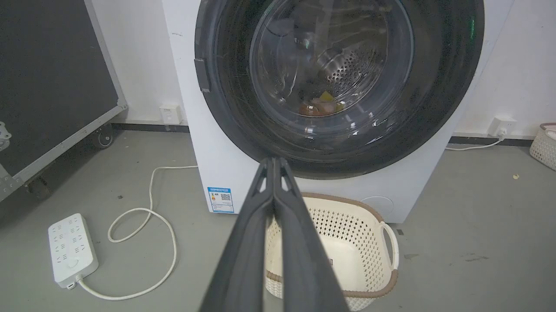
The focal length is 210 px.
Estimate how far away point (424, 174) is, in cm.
53.3
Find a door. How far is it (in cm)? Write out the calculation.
Location: (442, 86)
Opposite edges: (208, 89), (467, 89)
Size in the image = 467 - 208 = 259 px
Actual size ≈ 47.5 cm
Depth = focal length × actual size / size in the image = 210 × 47.5 / 259 = 38.5 cm
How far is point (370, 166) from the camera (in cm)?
46.9
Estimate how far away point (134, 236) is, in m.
0.641
